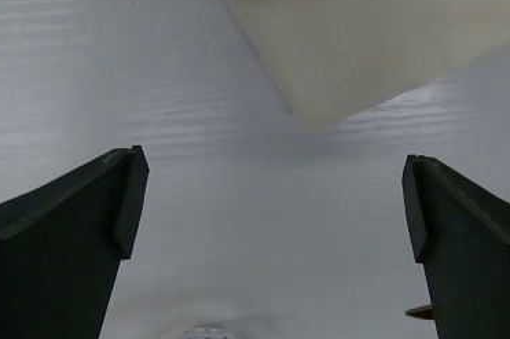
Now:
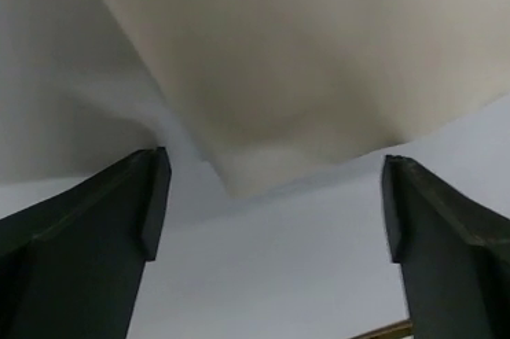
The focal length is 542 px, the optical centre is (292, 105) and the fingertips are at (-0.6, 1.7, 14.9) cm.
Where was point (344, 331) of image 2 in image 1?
[421, 295]
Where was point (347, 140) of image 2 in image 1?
[380, 82]
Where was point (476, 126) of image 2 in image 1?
[498, 97]
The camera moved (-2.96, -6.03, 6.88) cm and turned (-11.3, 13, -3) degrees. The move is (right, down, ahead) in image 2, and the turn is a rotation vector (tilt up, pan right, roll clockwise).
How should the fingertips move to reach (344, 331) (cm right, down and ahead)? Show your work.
Same point in image 1: (421, 295)
Lens distortion: small
Without the rotation = (421, 295) rotated by (11.3, -13, 3) degrees = (286, 181)
Parallax in y = 181 - 331 = -150 px
Pixels from centre = 181 - 105 = 76 px
Depth = (focal length · move down - pixels from centre · move ahead) / parallax = (542 · (-6.03) - 76 · 6.88) / (-150) = (-3268.26 - 522.88) / (-150) = -3791.14 / (-150) = 25.3 cm
Right of the camera = (x - centre x) · depth / focal length = (344 - 292) · 25.3 / 542 = 2.4 cm
Down from the camera = (y - centre y) · depth / focal length = (331 - 105) · 25.3 / 542 = 10.5 cm
Offset = (right, down, depth) - fingertips = (2.4, 10.5, 25.3) - (-0.6, 1.7, 14.9) = (3.0, 8.8, 10.4) cm
If I closed now, would that point be between the fingertips? no
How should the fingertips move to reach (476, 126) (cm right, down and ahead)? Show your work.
Same point in image 1: (498, 97)
Lens distortion: small
Without the rotation = (498, 97) rotated by (11.3, -13, 3) degrees = (372, -1)
Parallax in y = -1 - 126 = -127 px
Pixels from centre = -1 - 105 = -106 px
Depth = (focal length · move down - pixels from centre · move ahead) / parallax = (542 · (-6.03) - (-106) · 6.88) / (-127) = (-3268.26 - (-729.28)) / (-127) = -2538.98 / (-127) = 20.0 cm
Right of the camera = (x - centre x) · depth / focal length = (476 - 292) · 20.0 / 542 = 6.8 cm
Down from the camera = (y - centre y) · depth / focal length = (126 - 105) · 20.0 / 542 = 0.8 cm
Offset = (right, down, depth) - fingertips = (6.8, 0.8, 20.0) - (-0.6, 1.7, 14.9) = (7.4, -0.9, 5.1) cm
If I closed now, would that point be between the fingertips? no
